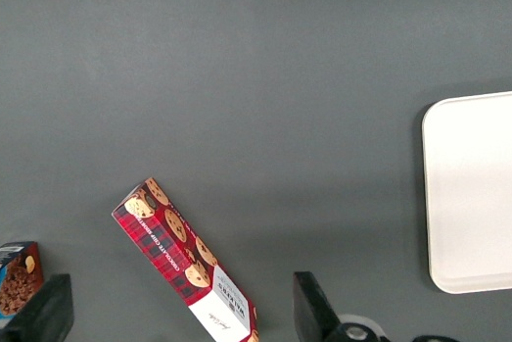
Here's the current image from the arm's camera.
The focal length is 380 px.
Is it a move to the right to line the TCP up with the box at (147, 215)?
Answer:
Nope
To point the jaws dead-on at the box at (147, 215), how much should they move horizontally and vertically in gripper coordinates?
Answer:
Left by 55 mm, down by 64 mm
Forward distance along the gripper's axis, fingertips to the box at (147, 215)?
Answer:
Roughly 265 mm
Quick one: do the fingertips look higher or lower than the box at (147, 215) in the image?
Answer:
Lower
